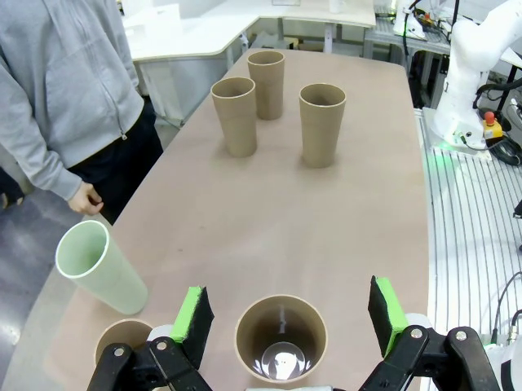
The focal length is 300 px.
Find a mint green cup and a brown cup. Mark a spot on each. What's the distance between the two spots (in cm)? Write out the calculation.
Mint green cup: pixel (115, 288), depth ≈ 35.6 cm
Brown cup: pixel (316, 130), depth ≈ 52.2 cm
Difference in the image plane ≈ 38.6 cm
Depth difference = 52.2 − 35.6 = 16.6 cm
Straight-line distance = √(difference in the image plane² + depth difference²) = √(38.6² + 16.6²) = 42.0 cm
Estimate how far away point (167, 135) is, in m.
2.239
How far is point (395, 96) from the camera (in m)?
0.788
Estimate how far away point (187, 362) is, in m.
0.082
